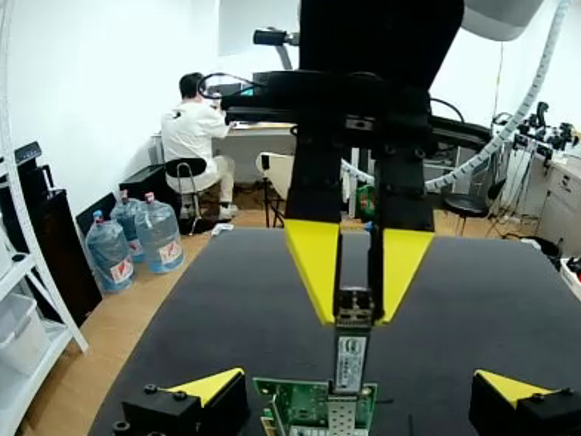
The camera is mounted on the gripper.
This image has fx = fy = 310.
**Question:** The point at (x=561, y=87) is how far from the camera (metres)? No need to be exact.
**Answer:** It's roughly 1.95 metres from the lens.

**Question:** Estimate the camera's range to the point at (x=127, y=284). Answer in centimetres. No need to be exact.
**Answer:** Close to 174 centimetres.

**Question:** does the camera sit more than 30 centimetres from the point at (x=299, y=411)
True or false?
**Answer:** false

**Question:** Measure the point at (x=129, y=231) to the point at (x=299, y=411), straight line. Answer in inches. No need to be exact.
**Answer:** My estimate is 79 inches.

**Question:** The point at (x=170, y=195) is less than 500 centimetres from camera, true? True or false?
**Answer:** true

